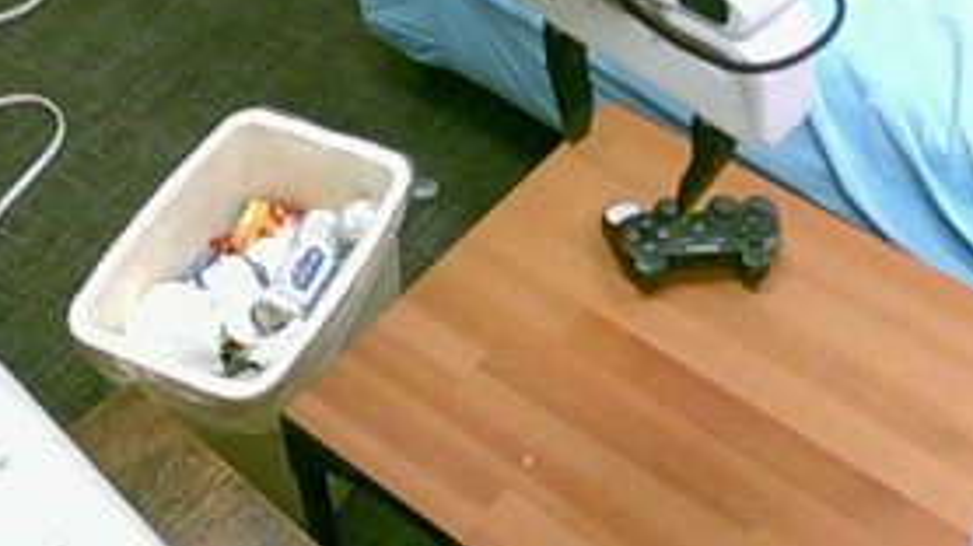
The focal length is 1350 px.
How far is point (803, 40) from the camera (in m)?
0.672
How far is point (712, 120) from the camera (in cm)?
73.1
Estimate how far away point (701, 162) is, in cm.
75.9
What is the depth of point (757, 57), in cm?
65.7
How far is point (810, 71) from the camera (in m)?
0.688
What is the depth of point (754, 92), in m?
0.676
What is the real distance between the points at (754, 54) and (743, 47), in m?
0.006
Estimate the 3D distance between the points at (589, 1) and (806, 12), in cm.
12.5
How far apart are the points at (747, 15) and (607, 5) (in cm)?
11.2
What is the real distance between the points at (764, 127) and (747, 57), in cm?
4.5
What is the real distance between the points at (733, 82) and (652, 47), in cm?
5.4
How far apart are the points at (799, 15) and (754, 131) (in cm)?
6.5
